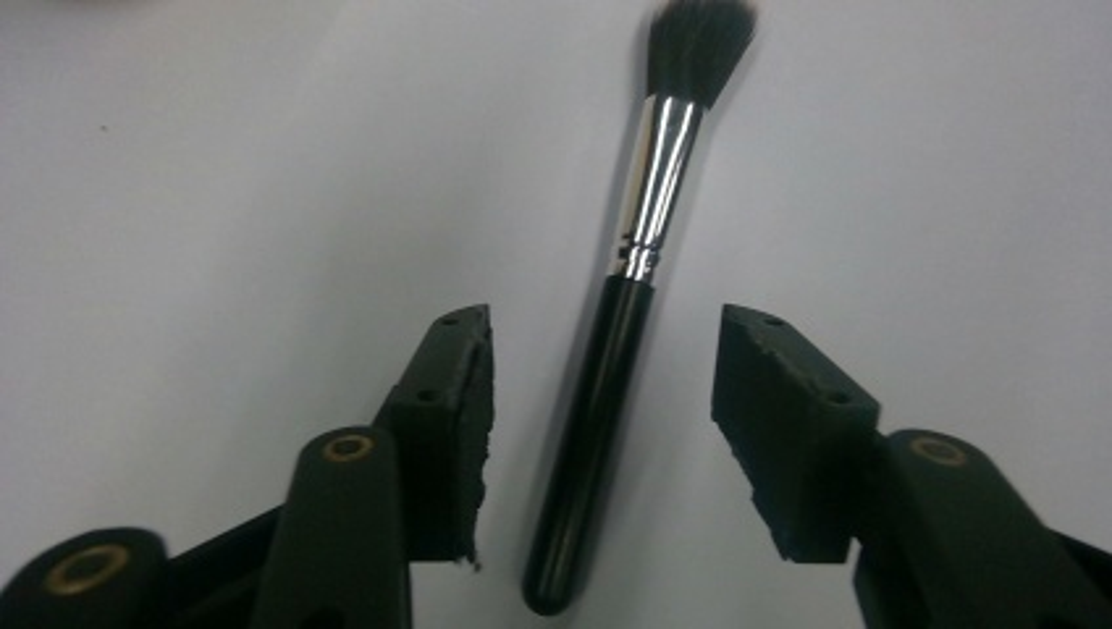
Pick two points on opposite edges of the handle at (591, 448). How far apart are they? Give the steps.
Physical size ≈ 1.1 cm
Edge pixels: (562, 441), (608, 452)
Size in the image = sqrt((608 - 562)^2 + (452 - 441)^2) = 47 px
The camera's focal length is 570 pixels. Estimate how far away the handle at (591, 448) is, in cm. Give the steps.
Distance = focal length * physical size / size in the image = 570 * 1.1 / 47 = 13.3 cm
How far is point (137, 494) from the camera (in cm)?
13.7
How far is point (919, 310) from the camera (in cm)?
14.0
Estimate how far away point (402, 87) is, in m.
0.150
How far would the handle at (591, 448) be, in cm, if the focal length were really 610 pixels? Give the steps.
Distance = focal length * physical size / size in the image = 610 * 1.1 / 47 = 14.3 cm
